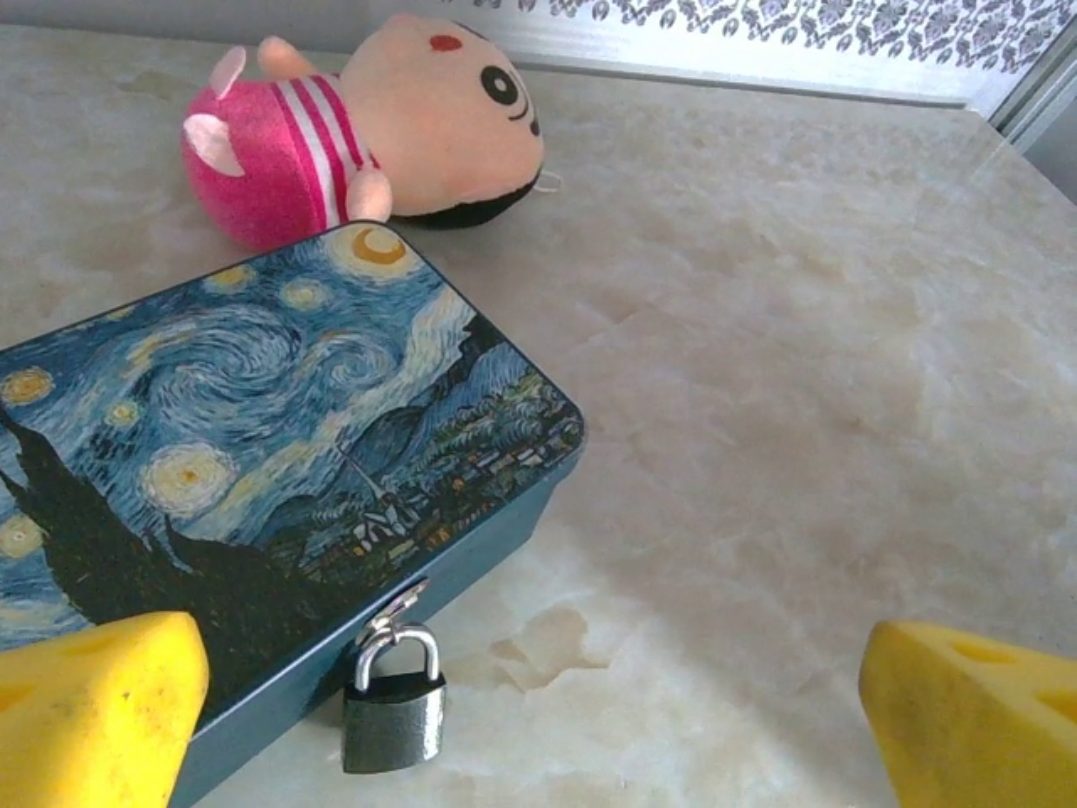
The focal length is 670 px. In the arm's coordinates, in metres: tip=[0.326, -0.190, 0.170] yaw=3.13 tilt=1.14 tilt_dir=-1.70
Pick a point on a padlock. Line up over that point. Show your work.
Padlock: at (394, 714)
Going straight down, the gripper lands at: (407, 806)
Error right in the image ≈ -0.009 m
Error up in the image ≈ 0.021 m
Image right, in the arm's axes = (cos(yaw), sin(yaw)) = (cos(3.13), sin(3.13)) = (-1.000, 0.012)
Image up, in the arm's axes = (-sin(yaw), cos(yaw)) = (-0.012, -1.000)
Move = error right × image right + error up × image up = -0.009 × (-1.000, 0.012) + 0.021 × (-0.012, -1.000) = (0.009, -0.021) m
Target = tip + move = (0.326, -0.190) + (0.009, -0.021) = (0.335, -0.211) m
Distance to move = √(0.009² + (-0.021)²) = 0.023 m
Lined up before the move (within 0.02 m)? 0.023 ≥ 0.02, so no
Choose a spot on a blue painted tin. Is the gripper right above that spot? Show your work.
Blue painted tin: at (293, 436)
Going straight down, the gripper lands at: (407, 806)
Error right in the image ≈ -0.052 m
Error up in the image ≈ 0.084 m
Image right, in the arm's axes = (cos(yaw), sin(yaw)) = (cos(3.13), sin(3.13)) = (-1.000, 0.012)
Image up, in the arm's axes = (-sin(yaw), cos(yaw)) = (-0.012, -1.000)
Move = error right × image right + error up × image up = -0.052 × (-1.000, 0.012) + 0.084 × (-0.012, -1.000) = (0.051, -0.085) m
Target = tip + move = (0.326, -0.190) + (0.051, -0.085) = (0.377, -0.275) m
Distance to move = √(0.051² + (-0.085)²) = 0.099 m
Lined up (within 0.02 m)? 0.099 ≥ 0.02, so no
